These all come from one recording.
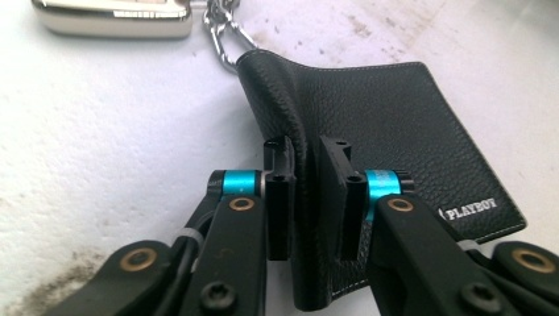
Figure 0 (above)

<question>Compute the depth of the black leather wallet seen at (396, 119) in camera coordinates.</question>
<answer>Approx. 13.1 cm</answer>
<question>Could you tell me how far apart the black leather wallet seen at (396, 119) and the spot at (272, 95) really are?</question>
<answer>Approx. 6.4 cm</answer>
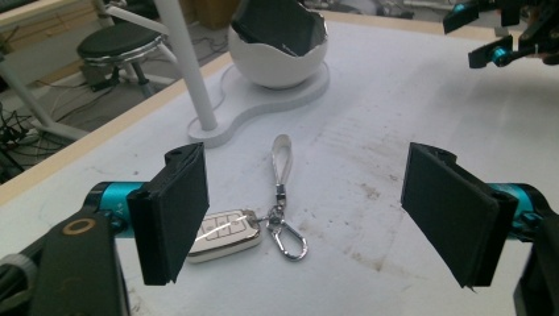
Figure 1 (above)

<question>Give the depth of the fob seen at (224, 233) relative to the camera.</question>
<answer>Approx. 24.1 cm</answer>
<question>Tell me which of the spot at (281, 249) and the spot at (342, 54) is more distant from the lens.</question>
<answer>The spot at (342, 54)</answer>
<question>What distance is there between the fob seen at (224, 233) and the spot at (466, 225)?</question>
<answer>Approx. 19.7 cm</answer>
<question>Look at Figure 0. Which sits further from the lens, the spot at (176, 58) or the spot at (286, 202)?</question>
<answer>The spot at (176, 58)</answer>
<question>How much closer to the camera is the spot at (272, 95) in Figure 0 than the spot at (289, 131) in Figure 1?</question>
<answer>25.7 cm</answer>
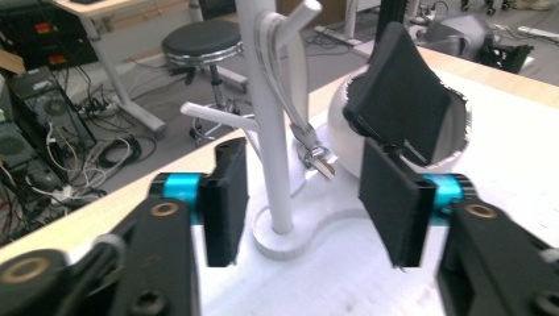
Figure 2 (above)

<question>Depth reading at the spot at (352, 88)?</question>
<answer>Approx. 26.6 cm</answer>
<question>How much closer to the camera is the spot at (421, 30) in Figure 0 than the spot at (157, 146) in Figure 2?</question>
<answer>118.6 cm</answer>
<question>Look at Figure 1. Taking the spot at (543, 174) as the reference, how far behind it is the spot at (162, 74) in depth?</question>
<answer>Approx. 168.1 cm</answer>
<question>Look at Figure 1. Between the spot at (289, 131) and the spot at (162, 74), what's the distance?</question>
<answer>Approx. 186.9 cm</answer>
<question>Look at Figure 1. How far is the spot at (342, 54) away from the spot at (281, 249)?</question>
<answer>Approx. 38.1 cm</answer>
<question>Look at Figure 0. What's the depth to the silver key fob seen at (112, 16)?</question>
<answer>Approx. 13.1 cm</answer>
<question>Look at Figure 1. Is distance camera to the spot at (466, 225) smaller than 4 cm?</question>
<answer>Nope</answer>
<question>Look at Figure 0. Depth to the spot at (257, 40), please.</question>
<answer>Approx. 16.5 cm</answer>
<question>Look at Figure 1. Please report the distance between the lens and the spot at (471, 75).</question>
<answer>Approx. 41.1 cm</answer>
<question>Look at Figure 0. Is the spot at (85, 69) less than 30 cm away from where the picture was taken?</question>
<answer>Yep</answer>
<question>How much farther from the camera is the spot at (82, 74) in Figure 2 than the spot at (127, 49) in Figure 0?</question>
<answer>188.3 cm</answer>
